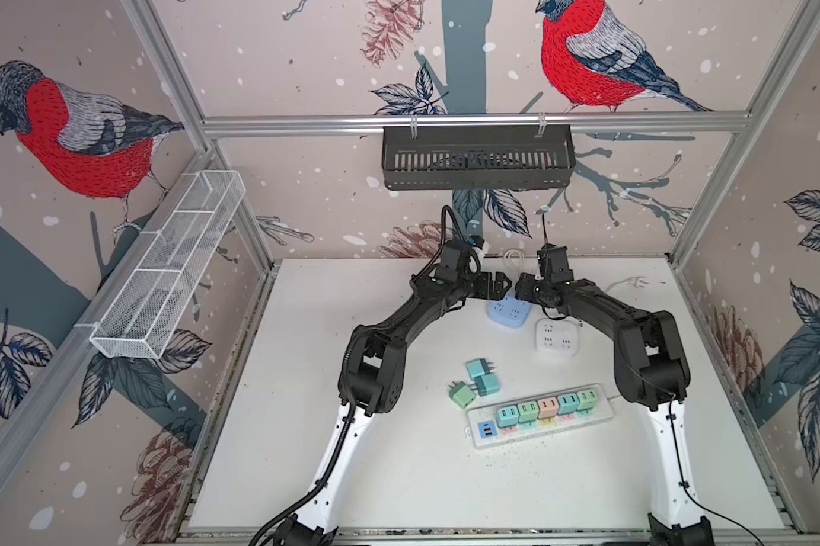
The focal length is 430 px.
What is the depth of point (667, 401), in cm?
65.2
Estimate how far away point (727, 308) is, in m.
1.042
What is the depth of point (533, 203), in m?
1.144
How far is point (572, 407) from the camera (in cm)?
88.0
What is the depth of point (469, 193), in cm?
112.6
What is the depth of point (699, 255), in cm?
118.1
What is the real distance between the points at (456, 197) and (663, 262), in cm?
62.3
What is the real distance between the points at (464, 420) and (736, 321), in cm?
68.1
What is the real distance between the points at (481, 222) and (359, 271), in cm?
37.4
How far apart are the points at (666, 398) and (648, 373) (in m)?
0.053
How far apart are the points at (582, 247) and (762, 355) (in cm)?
51.3
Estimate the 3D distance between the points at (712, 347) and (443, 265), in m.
0.738
